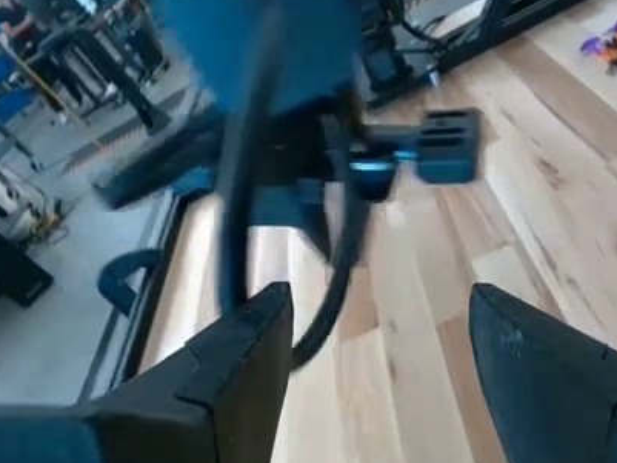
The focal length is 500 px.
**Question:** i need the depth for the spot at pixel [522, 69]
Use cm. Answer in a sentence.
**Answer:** The spot at pixel [522, 69] sits 56.6 centimetres from the camera.

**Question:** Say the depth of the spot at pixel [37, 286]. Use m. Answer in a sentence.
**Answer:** The estimated depth of the spot at pixel [37, 286] from the camera is 3.229 metres.

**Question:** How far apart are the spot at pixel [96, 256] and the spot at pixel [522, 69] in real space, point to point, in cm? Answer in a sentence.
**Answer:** The actual distance between the spot at pixel [96, 256] and the spot at pixel [522, 69] is close to 311.6 centimetres.

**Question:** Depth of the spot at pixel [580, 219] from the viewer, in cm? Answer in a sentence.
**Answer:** Seen from the camera, the spot at pixel [580, 219] lies at a depth of 37.7 centimetres.

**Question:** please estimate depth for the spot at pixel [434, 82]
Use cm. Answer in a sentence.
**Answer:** From the viewpoint of this photo, the spot at pixel [434, 82] is 64.5 centimetres away.

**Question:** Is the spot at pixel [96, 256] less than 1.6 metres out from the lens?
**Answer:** no

